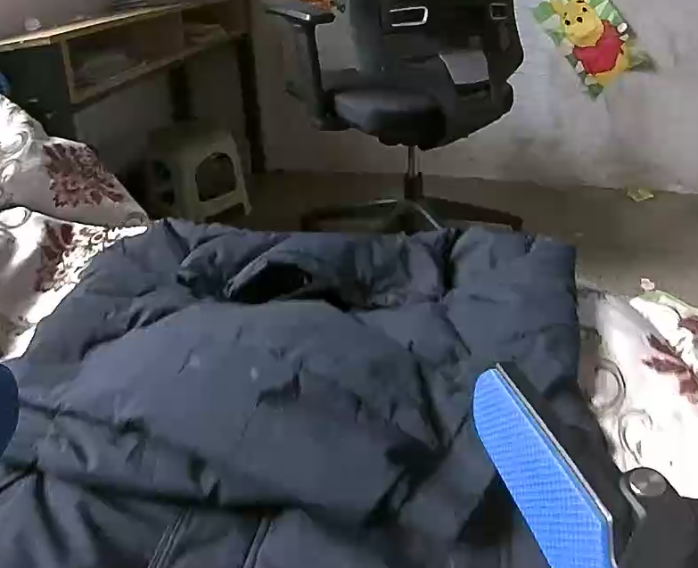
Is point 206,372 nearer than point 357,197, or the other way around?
point 206,372

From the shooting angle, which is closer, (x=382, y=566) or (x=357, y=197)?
(x=382, y=566)

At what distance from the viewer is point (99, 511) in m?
0.313

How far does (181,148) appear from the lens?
1561mm

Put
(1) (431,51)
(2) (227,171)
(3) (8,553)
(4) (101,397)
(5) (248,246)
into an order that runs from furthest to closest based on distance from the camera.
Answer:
(2) (227,171)
(1) (431,51)
(5) (248,246)
(4) (101,397)
(3) (8,553)

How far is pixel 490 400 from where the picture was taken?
0.112 metres

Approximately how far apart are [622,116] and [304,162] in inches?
48.45

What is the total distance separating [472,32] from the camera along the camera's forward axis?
3.402ft

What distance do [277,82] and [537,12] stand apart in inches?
38.95

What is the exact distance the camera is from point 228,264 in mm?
522

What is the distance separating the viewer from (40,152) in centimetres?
70.8

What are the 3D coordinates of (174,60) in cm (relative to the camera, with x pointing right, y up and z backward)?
(-45.0, 58.8, -130.0)

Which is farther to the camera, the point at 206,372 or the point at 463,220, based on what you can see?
the point at 463,220

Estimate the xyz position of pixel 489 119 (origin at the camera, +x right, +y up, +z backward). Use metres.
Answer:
(0.304, 0.330, -1.085)

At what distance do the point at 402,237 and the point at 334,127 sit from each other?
2.211 feet

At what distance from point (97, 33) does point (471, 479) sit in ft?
3.691

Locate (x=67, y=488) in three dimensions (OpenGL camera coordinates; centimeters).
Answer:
(-18.3, -14.6, -31.9)

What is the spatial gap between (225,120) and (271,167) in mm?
257

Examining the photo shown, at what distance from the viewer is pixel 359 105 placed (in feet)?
3.544

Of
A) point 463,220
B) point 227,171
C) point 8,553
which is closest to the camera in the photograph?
point 8,553

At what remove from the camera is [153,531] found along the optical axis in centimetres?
31.7

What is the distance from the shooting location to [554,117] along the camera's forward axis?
5.865ft

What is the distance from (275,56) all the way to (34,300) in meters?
1.554
